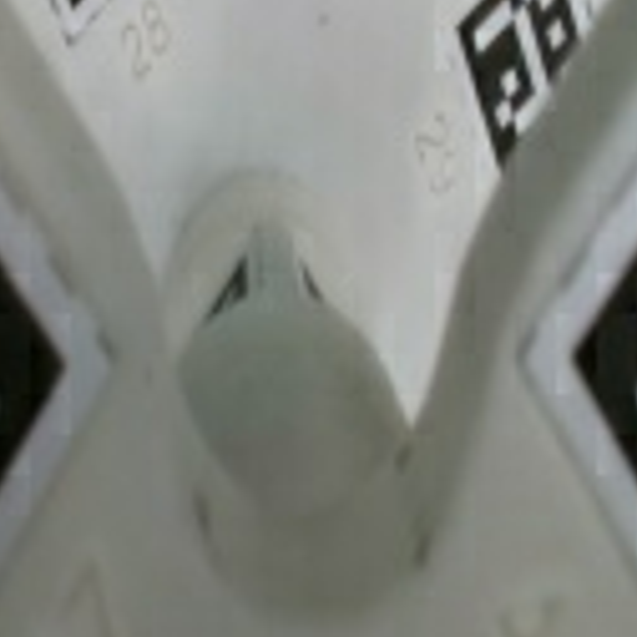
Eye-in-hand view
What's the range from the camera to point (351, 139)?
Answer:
Approximately 13.7 centimeters.
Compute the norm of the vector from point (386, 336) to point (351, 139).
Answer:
I'd say 2.1 centimeters.
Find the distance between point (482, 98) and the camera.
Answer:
Roughly 13.9 centimeters from the viewpoint.
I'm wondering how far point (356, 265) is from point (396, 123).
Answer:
About 1.5 centimeters, straight-line.
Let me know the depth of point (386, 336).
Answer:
Point (386, 336) sits about 14.3 centimeters away.
